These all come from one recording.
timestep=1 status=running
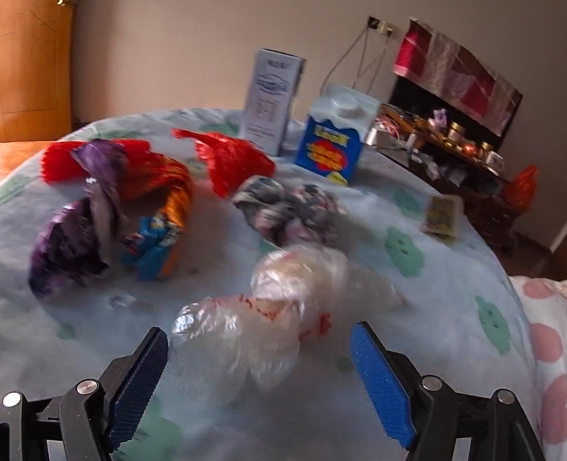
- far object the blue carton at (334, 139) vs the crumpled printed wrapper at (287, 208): The blue carton
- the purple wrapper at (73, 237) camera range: 12.6 cm
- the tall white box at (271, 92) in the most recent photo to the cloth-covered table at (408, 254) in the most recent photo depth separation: 5.5 cm
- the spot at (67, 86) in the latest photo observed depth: 121.8 cm
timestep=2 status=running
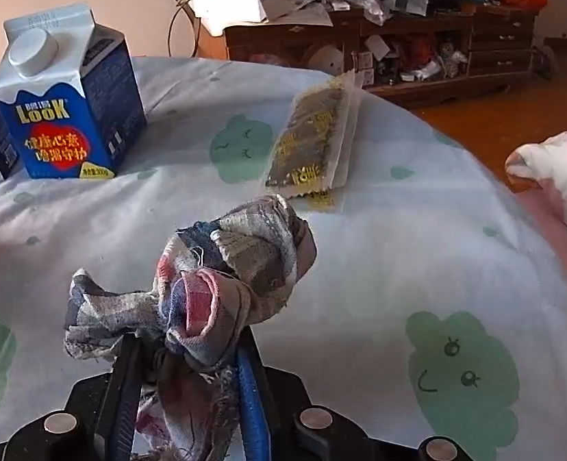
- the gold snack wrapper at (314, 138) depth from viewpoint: 24.1 cm
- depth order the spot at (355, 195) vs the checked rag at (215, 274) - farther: The spot at (355, 195)
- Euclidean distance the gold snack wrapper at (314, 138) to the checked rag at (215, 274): 15.3 cm
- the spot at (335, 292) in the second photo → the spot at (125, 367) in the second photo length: 11.1 cm
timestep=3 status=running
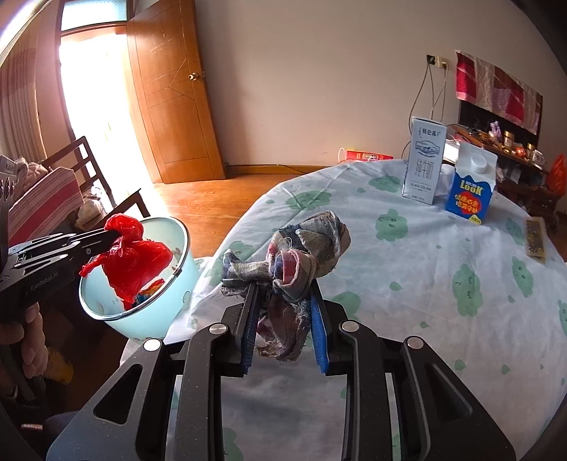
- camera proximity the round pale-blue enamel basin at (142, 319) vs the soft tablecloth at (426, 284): The soft tablecloth
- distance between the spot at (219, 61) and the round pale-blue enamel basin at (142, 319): 184.6 cm
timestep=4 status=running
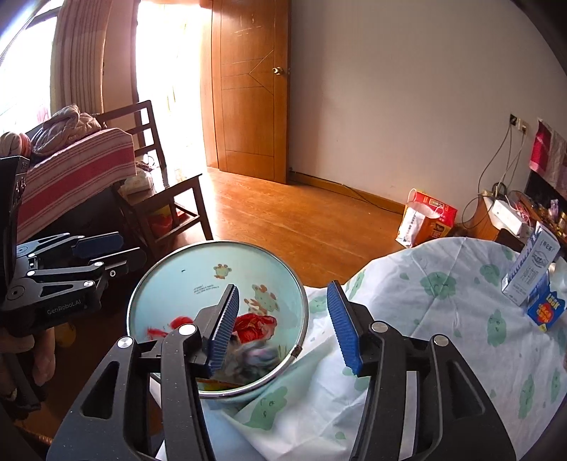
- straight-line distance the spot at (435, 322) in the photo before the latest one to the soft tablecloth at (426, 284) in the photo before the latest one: 4.6 cm
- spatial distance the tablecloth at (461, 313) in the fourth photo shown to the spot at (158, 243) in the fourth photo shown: 106.8 cm
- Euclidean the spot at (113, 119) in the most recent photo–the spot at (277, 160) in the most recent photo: 132.1 cm
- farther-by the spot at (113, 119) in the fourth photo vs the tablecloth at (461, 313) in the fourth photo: 58.1 cm
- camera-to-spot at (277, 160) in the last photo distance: 178.2 cm
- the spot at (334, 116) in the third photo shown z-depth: 142.3 cm
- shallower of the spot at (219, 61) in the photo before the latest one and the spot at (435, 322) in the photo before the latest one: The spot at (435, 322) in the photo before the latest one
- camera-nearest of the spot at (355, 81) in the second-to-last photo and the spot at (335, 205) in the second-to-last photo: The spot at (335, 205) in the second-to-last photo
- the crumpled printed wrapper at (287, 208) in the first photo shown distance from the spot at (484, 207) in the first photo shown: 180.7 cm
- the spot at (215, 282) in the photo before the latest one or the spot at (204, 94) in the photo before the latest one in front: The spot at (215, 282) in the photo before the latest one
